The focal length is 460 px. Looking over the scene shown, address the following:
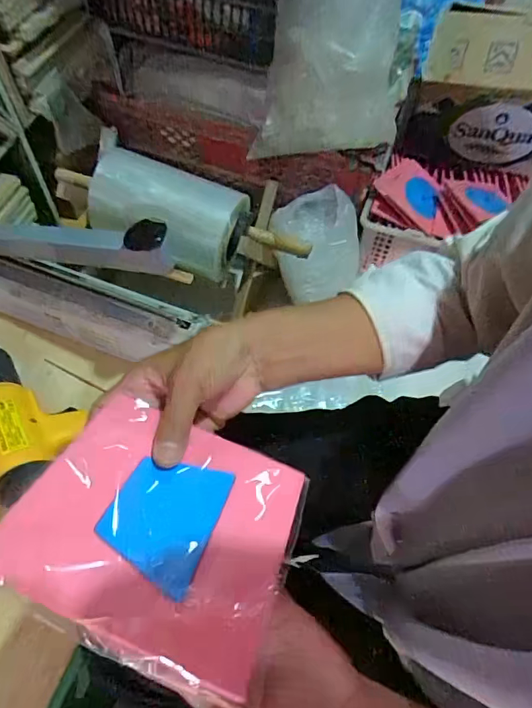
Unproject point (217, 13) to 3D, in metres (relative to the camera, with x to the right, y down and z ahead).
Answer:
(-0.094, -0.617, 0.891)

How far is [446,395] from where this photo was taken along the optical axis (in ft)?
1.660

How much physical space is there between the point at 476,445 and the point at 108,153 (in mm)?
843

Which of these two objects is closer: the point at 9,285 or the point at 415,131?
the point at 9,285

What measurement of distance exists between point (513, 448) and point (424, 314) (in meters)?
0.150

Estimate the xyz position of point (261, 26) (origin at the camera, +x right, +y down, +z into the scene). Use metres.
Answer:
(-0.015, -0.651, 0.984)

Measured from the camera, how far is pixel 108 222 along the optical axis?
874 mm

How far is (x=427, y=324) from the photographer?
14.64 inches

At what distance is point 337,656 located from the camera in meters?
0.255

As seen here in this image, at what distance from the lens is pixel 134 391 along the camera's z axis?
311mm

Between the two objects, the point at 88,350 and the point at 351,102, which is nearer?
the point at 88,350

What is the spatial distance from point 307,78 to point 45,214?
0.533 meters

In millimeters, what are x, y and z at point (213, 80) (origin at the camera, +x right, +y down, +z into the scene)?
(-104, -511, 911)

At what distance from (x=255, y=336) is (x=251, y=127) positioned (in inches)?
30.28

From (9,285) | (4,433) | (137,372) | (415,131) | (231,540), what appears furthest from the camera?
(415,131)

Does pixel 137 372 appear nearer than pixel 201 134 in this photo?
Yes

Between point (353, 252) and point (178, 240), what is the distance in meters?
0.330

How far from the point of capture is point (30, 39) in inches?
29.85

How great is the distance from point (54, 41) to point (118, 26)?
154 mm

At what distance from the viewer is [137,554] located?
219 mm

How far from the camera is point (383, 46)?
2.644 ft

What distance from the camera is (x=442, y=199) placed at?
3.569 feet

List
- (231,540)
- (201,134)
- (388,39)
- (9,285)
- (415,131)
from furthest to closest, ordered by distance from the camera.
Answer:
(415,131) → (201,134) → (388,39) → (9,285) → (231,540)
